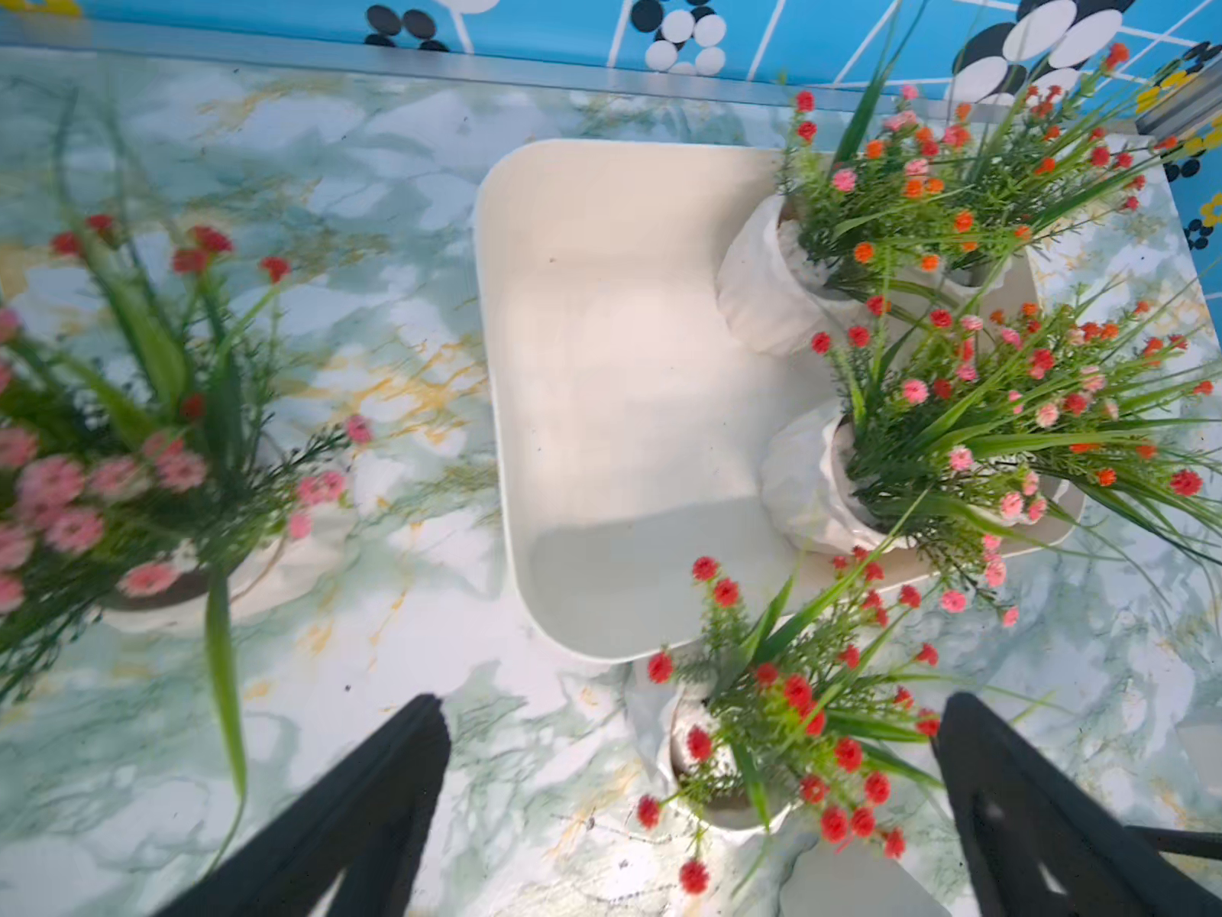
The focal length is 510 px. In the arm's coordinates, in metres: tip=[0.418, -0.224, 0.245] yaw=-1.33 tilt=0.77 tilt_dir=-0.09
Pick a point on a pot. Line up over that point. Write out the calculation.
Pot: at (774, 300)
Going straight down, the gripper lands at: (567, 618)
Error right in the image ~ 0.106 m
Error up in the image ~ 0.173 m
Image right, in the arm's axes = (cos(yaw), sin(yaw)) = (cos(-1.33), sin(-1.33)) = (0.238, -0.971)
Image up, in the arm's axes = (-sin(yaw), cos(yaw)) = (0.971, 0.238)
Move = error right * image right + error up * image up = 0.106 * (0.238, -0.971) + 0.173 * (0.971, 0.238) = (0.193, -0.062) m
Target = tip + move = (0.418, -0.224) + (0.193, -0.062) = (0.611, -0.286) m
Distance to move = sqrt(0.193**2 + (-0.062)**2) = 0.203 m
Lined up before the move (within 0.02 m)? 0.203 >= 0.02, so no
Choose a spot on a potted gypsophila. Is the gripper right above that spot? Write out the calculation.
Potted gypsophila: at (1028, 399)
Going straight down, the gripper lands at: (567, 618)
Error right in the image ~ 0.174 m
Error up in the image ~ 0.092 m
Image right, in the arm's axes = (cos(yaw), sin(yaw)) = (cos(-1.33), sin(-1.33)) = (0.238, -0.971)
Image up, in the arm's axes = (-sin(yaw), cos(yaw)) = (0.971, 0.238)
Move = error right * image right + error up * image up = 0.174 * (0.238, -0.971) + 0.092 * (0.971, 0.238) = (0.131, -0.147) m
Target = tip + move = (0.418, -0.224) + (0.131, -0.147) = (0.549, -0.371) m
Distance to move = sqrt(0.131**2 + (-0.147)**2) = 0.197 m
Lined up (within 0.02 m)? 0.197 >= 0.02, so no
